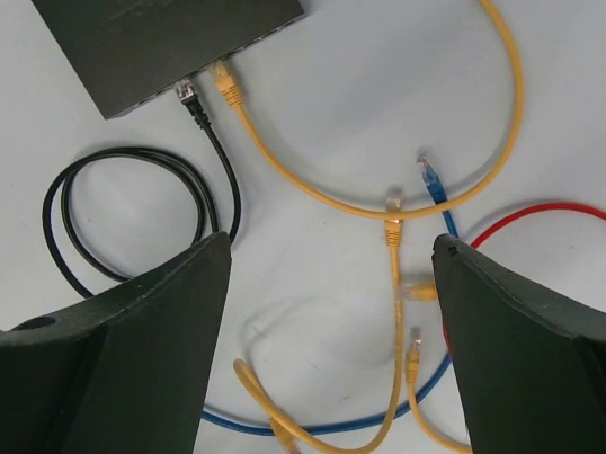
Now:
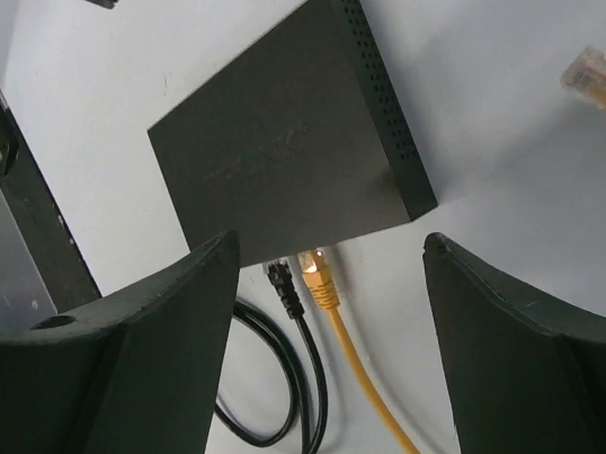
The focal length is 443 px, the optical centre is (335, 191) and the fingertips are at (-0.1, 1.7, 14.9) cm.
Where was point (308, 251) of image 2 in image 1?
[219, 59]
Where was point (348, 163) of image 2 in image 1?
out of view
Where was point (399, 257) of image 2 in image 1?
[283, 57]
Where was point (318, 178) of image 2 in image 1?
out of view
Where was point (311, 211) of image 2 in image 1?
[227, 23]
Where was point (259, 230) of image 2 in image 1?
[175, 52]
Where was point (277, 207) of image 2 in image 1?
[195, 27]
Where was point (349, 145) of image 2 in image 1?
out of view
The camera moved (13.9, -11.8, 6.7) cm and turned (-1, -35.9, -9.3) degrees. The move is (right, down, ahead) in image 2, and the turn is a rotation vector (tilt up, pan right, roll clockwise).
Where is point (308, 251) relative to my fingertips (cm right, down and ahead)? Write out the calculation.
Match in image 1: (219, 59)
Lens distortion: small
Without the rotation = (219, 59) rotated by (1, 35.9, 9.3) degrees = (532, 49)
Shift in x = 532 - 308 = 224 px
Pixels from centre = 532 - 335 = 197 px
Depth = (focal length × move right - pixels from centre × move ahead) / shift = (443 × 13.9 - 197 × 6.7) / 224 = (6157.7 - 1319.9) / 224 = 4837.8 / 224 = 21.6 cm
Right of the camera = (x - centre x) × depth / focal length = (308 - 335) × 21.6 / 443 = -1.3 cm
Down from the camera = (y - centre y) × depth / focal length = (251 - 191) × 21.6 / 443 = 2.9 cm
Offset = (right, down, depth) - fingertips = (-1.3, 2.9, 21.6) - (-0.1, 1.7, 14.9) = (-1.2, 1.2, 6.7) cm
Would the fingertips close on that exact spot? no
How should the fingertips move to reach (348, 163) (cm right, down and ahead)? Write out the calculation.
Match in image 1: out of view, so can't triangulate
Depth ≈ 18.1 cm
Right of the camera = (x - centre x) × depth / focal length = (348 - 335) × 18.1 / 443 = 0.5 cm
Down from the camera = (y - centre y) × depth / focal length = (163 - 191) × 18.1 / 443 = -1.1 cm
Offset = (right, down, depth) - fingertips = (0.5, -1.1, 18.1) - (-0.1, 1.7, 14.9) = (0.6, -2.8, 3.2) cm
Would the fingertips close on that exact spot? no
